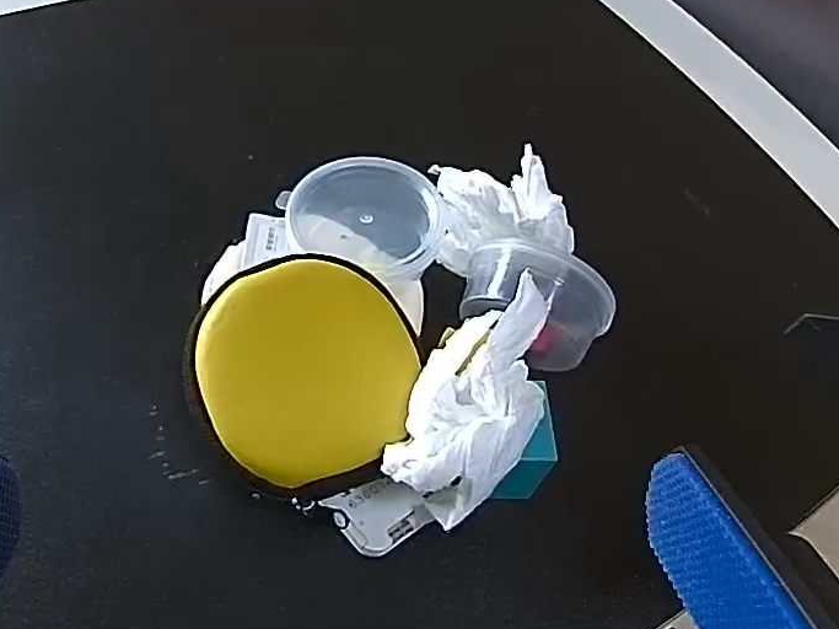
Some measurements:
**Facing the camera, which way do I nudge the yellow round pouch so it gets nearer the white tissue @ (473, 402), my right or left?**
left

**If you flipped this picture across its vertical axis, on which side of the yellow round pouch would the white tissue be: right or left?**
left

